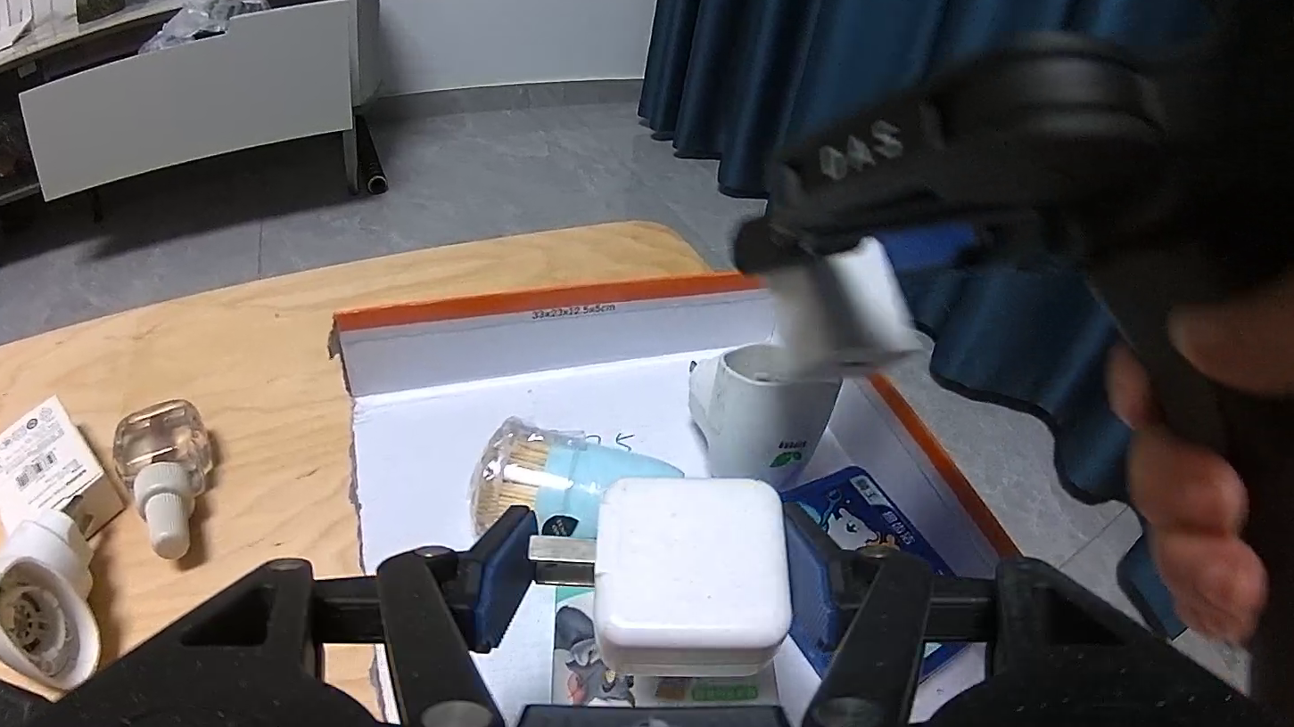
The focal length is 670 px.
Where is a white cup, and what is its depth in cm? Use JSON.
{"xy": [762, 416], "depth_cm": 24.9}
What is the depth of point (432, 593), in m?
0.09
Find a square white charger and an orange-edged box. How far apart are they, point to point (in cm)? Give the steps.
Square white charger: at (691, 576), depth ≈ 12.8 cm
Orange-edged box: at (517, 345), depth ≈ 30.4 cm
Offset across the image ≈ 8.8 cm
Depth offset = 30.4 - 12.8 = 17.6 cm
Total distance = sqrt(offset across the image^2 + depth offset^2) = sqrt(8.8^2 + 17.6^2) = 19.7 cm
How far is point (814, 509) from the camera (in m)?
0.24
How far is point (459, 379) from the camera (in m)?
0.30
